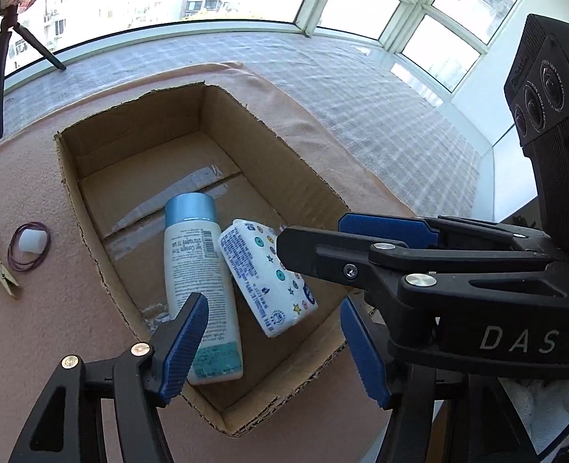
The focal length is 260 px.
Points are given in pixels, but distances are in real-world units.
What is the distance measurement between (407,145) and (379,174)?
168 mm

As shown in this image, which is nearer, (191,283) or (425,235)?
(425,235)

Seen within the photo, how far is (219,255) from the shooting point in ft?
0.596

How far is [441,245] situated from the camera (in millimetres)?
120

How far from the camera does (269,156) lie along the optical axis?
234 millimetres

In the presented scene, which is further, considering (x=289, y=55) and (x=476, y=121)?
(x=476, y=121)

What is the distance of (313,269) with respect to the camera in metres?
0.104

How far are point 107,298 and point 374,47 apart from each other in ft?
4.528

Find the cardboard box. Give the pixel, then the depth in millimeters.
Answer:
[71, 194], 132 millimeters

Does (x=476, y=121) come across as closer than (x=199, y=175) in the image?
No

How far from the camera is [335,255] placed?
9.3 centimetres

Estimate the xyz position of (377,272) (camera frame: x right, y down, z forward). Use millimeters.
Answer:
(28, 12, 75)

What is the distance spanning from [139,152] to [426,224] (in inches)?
10.39

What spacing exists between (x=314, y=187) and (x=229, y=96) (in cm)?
12.8

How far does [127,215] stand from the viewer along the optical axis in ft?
0.649

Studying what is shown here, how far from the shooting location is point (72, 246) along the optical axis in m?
0.169

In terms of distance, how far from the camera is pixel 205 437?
138 mm

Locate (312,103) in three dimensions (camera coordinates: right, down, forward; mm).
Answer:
(49, -220, 409)
